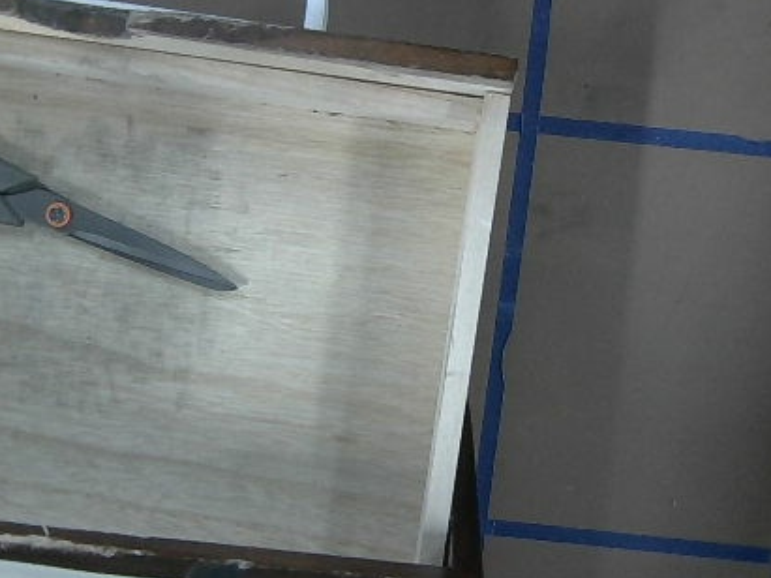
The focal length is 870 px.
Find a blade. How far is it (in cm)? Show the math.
Location: (45, 209)
Endpoints: (9, 195), (220, 274)
Apparent span = √((220 - 9)² + (274 - 195)²) = 225 px
Physical span ≈ 9.6 cm
Depth = focal length × physical span / apparent span = 870 × 9.6 / 225 = 37.1 cm
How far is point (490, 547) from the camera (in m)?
0.52
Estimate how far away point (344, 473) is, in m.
0.39
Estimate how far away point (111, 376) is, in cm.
38.3
